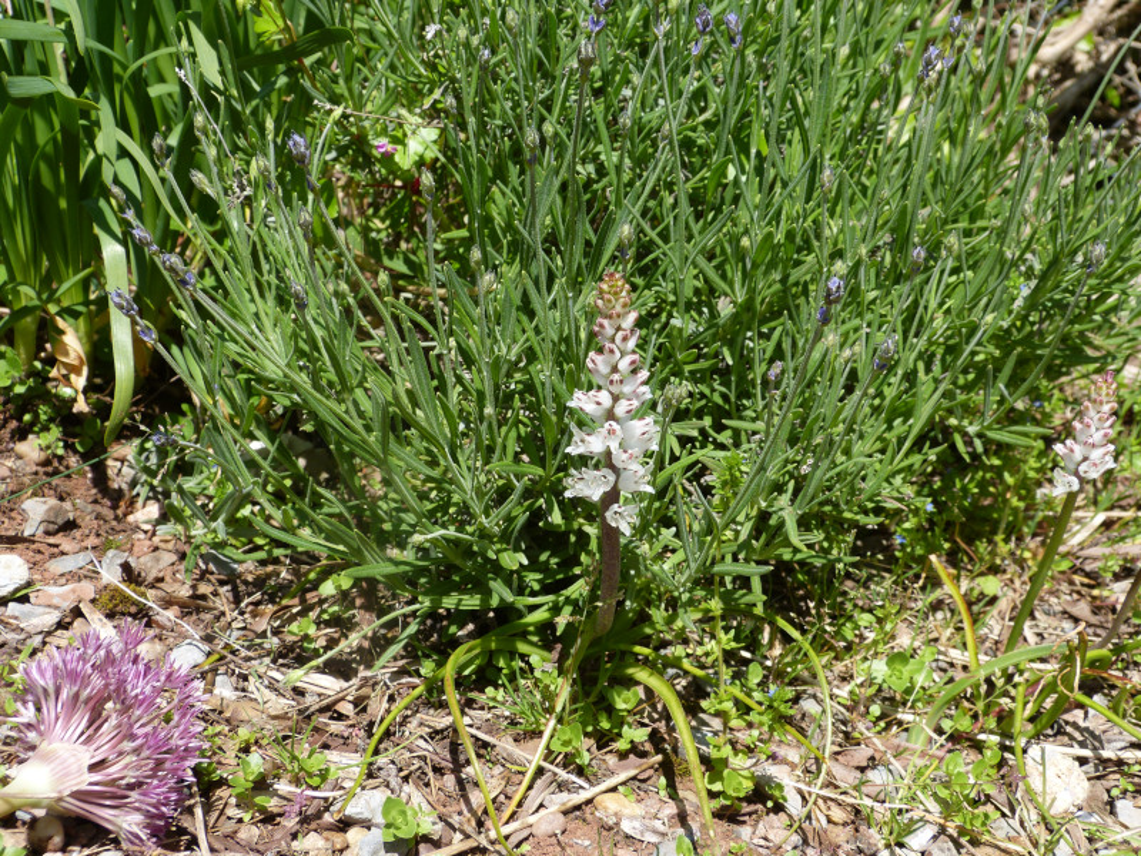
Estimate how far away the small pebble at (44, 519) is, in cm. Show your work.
Opposite edges: (21, 511), (74, 511)
Real size ≈ 2.7 cm
Size in the image = 74 − 21 = 53 px
Focal length ≈ 1750 px
Depth = focal length × real size ÷ size in the image = 1750 × 2.7 ÷ 53 = 89.2 cm
